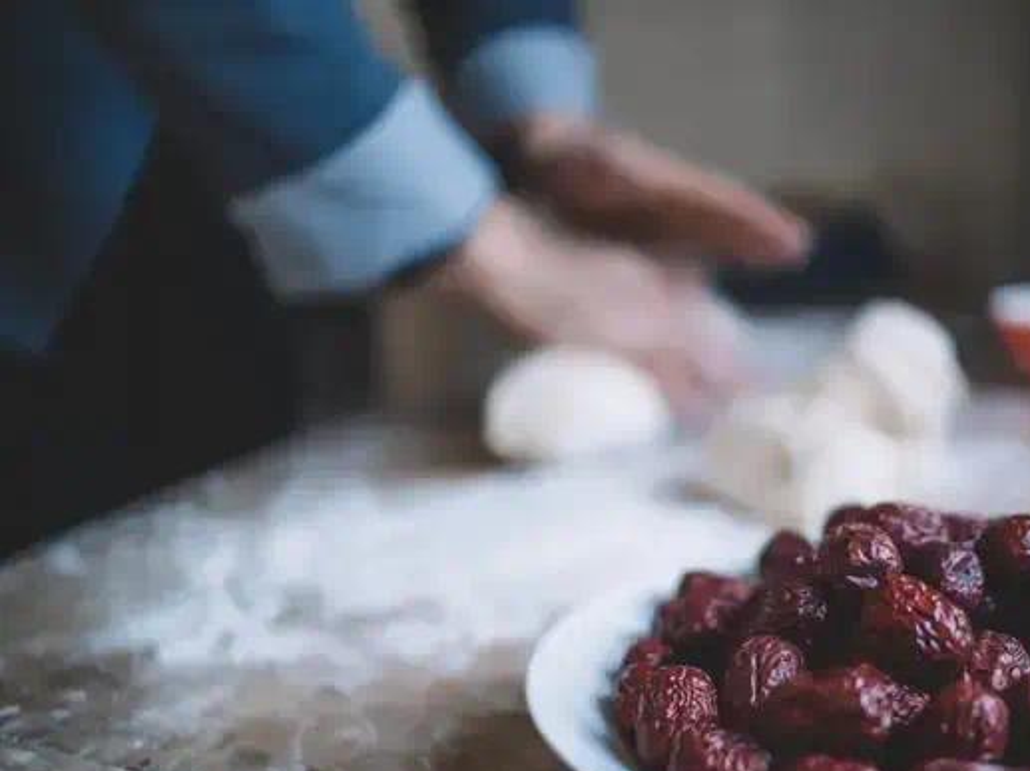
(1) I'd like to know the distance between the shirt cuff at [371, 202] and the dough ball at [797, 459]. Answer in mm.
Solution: 217 mm
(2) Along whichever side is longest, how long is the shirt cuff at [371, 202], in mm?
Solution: 108 mm
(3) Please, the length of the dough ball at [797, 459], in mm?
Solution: 84 mm
